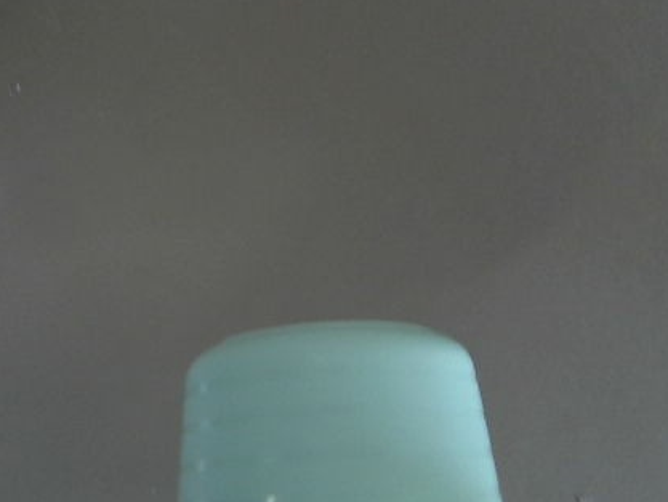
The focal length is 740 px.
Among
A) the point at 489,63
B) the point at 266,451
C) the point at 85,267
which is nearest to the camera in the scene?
the point at 266,451

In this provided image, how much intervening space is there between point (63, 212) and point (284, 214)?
103mm

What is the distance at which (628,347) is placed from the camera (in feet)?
1.069

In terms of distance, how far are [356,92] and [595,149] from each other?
4.04 inches

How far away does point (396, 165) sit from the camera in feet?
1.058

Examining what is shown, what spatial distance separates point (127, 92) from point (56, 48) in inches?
1.53

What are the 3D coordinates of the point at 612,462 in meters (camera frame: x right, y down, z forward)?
(0.118, 0.089, 0.332)

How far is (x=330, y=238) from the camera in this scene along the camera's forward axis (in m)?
0.328

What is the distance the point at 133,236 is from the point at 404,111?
0.439ft

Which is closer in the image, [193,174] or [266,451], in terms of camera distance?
[266,451]

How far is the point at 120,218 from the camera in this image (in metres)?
0.333

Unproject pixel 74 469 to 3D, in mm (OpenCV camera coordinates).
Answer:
(-122, 102, 349)

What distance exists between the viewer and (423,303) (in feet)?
1.079

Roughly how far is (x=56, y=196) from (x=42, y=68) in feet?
0.195

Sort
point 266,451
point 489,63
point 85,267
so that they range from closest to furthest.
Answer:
1. point 266,451
2. point 489,63
3. point 85,267

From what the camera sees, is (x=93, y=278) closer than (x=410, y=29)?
No

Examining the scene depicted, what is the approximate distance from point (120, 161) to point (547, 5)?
0.646 ft

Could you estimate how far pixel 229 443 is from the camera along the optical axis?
0.400ft

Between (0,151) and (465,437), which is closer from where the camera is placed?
(465,437)

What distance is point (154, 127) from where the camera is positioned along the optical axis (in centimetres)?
32.7

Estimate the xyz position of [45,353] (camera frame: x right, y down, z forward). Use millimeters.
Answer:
(-135, 48, 343)

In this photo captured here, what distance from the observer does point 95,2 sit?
1.055ft

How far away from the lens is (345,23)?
316 millimetres
